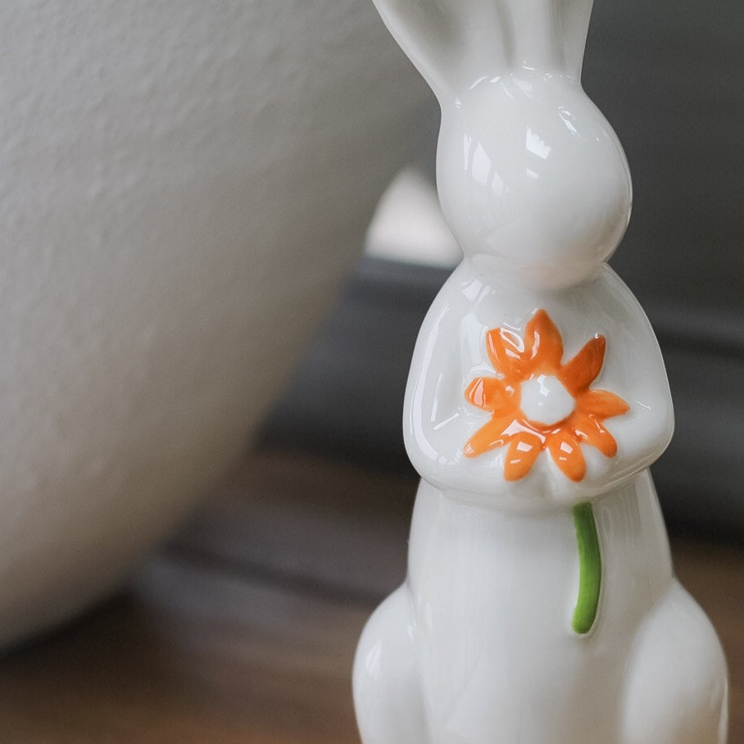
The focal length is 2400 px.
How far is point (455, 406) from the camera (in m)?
0.350
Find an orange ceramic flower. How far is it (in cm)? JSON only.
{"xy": [543, 401], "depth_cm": 34.3}
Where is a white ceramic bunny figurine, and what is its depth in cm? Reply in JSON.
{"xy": [535, 460], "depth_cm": 34.3}
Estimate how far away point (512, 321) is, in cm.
34.7
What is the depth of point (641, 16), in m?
0.515
